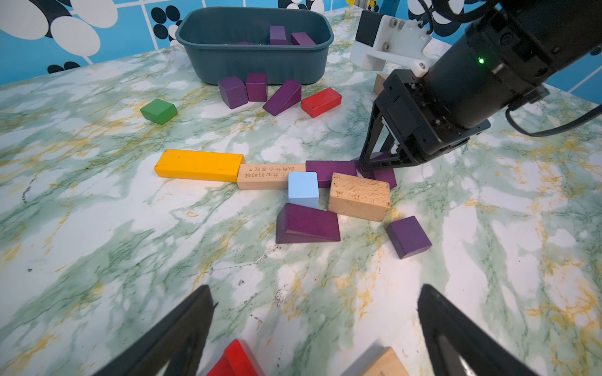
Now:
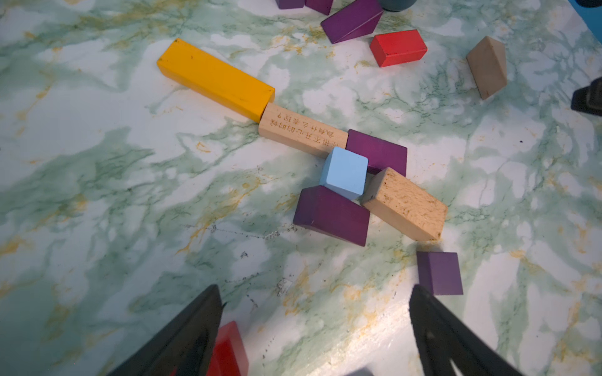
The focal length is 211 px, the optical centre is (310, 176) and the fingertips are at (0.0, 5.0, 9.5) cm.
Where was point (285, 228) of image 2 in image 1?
[270, 249]
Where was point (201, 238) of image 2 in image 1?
[202, 281]
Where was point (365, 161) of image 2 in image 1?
[314, 174]
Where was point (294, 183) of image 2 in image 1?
[270, 214]
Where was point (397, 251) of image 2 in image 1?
[369, 235]
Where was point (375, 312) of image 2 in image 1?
[367, 291]
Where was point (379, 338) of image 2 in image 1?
[378, 312]
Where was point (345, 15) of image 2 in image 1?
[277, 96]
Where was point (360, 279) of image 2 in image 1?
[346, 268]
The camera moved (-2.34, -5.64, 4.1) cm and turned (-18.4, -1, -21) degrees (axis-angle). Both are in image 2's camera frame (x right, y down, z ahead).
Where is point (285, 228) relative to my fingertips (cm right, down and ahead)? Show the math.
Match in image 1: (270, 249)
Lens distortion: small
Without the rotation = (270, 249) rotated by (18.4, 1, 21) degrees = (265, 163)
Disparity in y = 163 - 228 = -65 px
Pixels from centre = 163 - 176 = -13 px
Depth = (focal length * move down - pixels from centre * move ahead) / disparity = (211 * (-5.64) - (-13) * 4.1) / (-65) = (-1190.04 - (-53.3)) / (-65) = -1136.74 / (-65) = 17.5 cm
Right of the camera ≈ -2.1 cm
Down from the camera ≈ 4.0 cm
Offset = (right, down, depth) - fingertips = (-2.1, 4.0, 17.5) - (0.0, 5.0, 9.5) = (-2.1, -1.0, 8.0) cm
Would the fingertips close on that exact spot? no
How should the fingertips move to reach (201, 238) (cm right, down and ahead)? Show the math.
Match in image 1: (202, 281)
Lens distortion: small
Without the rotation = (202, 281) rotated by (18.4, 1, 21) degrees = (198, 167)
Disparity in y = 167 - 238 = -71 px
Pixels from centre = 167 - 176 = -9 px
Depth = (focal length * move down - pixels from centre * move ahead) / disparity = (211 * (-5.64) - (-9) * 4.1) / (-71) = (-1190.04 - (-36.9)) / (-71) = -1153.14 / (-71) = 16.2 cm
Right of the camera ≈ -8.4 cm
Down from the camera ≈ 4.5 cm
Offset = (right, down, depth) - fingertips = (-8.4, 4.5, 16.2) - (0.0, 5.0, 9.5) = (-8.4, -0.5, 6.7) cm
Would the fingertips close on that exact spot? no
